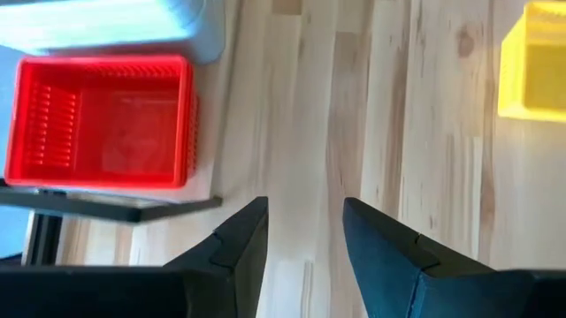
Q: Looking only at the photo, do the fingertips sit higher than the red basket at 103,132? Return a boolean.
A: false
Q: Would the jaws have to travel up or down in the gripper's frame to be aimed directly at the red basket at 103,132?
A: down
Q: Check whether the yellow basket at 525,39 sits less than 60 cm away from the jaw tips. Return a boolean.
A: true
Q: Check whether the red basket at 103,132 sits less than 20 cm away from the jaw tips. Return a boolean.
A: false
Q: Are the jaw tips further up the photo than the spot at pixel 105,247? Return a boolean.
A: true
